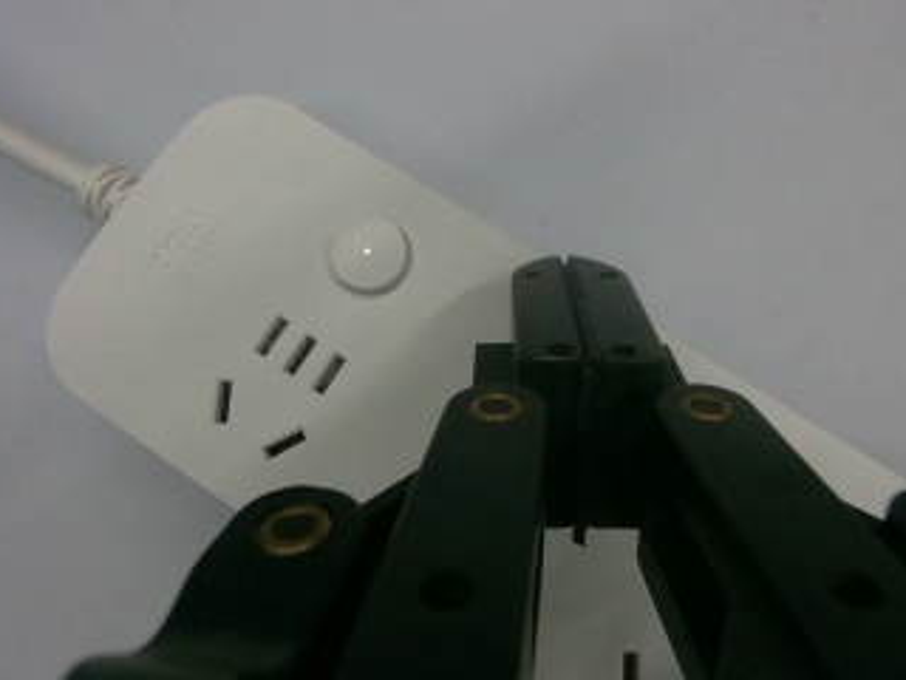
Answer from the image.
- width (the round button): 15 millimetres
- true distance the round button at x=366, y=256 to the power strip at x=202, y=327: 33 millimetres
